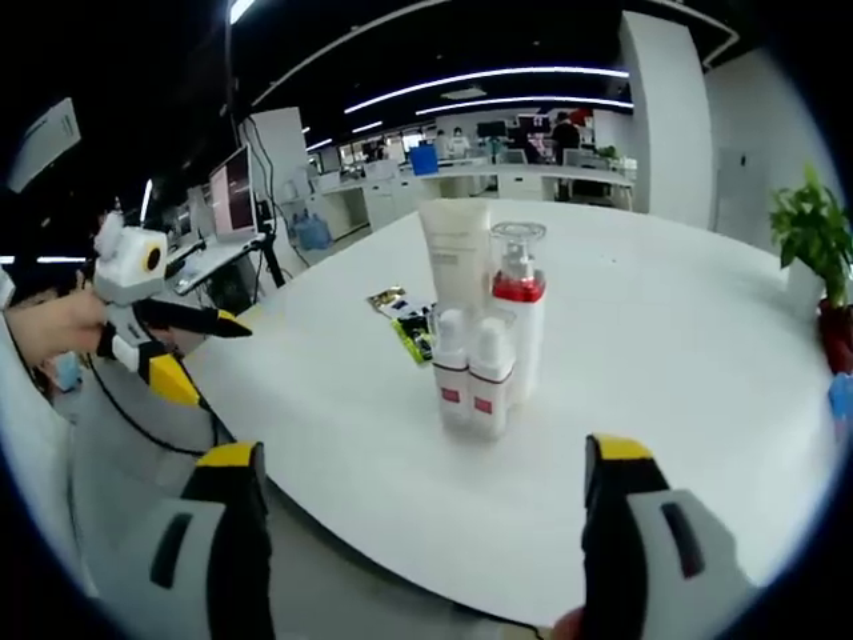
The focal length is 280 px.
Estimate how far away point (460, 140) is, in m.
4.23
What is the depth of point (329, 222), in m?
3.47
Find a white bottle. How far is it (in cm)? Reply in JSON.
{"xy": [489, 360], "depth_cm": 17.7}
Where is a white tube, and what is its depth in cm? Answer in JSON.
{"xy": [455, 223], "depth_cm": 19.7}
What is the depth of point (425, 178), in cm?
250.6
